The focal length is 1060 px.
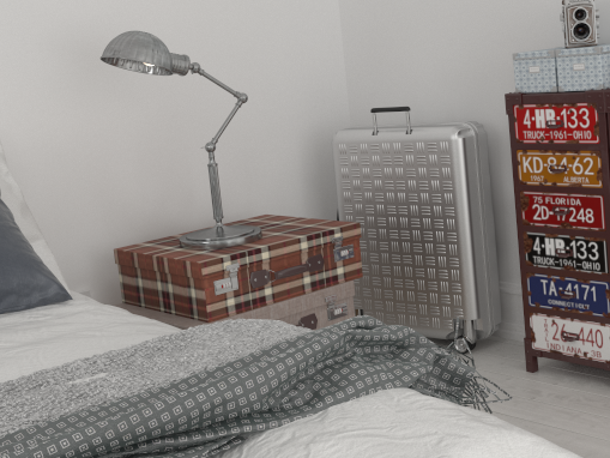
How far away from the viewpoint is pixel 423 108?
4.11 meters

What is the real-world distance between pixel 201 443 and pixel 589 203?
1895 mm

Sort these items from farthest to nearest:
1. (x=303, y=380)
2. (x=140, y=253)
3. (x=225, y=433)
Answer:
1. (x=140, y=253)
2. (x=303, y=380)
3. (x=225, y=433)

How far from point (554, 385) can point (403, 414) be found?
1.77m

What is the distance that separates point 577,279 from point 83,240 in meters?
1.66

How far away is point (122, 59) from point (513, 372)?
165 centimetres

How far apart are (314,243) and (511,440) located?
1.76 metres

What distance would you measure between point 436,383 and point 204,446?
1.66 feet

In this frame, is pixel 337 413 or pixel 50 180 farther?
pixel 50 180

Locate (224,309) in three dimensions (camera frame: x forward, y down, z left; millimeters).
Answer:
(3216, 242, 241)

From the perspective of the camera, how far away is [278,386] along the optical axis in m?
1.82

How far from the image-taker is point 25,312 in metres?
2.75

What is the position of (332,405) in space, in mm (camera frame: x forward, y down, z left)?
(1830, 301, -47)

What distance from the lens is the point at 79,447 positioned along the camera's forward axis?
64.0 inches

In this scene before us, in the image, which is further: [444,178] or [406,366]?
[444,178]

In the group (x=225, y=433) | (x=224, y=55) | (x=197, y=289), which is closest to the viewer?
(x=225, y=433)

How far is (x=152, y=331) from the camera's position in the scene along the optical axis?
8.30ft

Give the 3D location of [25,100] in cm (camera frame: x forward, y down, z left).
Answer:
(351, -43, 92)

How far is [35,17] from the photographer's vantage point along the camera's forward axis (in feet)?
11.5

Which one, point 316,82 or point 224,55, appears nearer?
point 224,55

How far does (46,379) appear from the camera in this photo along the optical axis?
2.07 m

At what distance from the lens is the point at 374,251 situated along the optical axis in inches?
158

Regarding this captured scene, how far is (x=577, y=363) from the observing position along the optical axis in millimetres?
3426
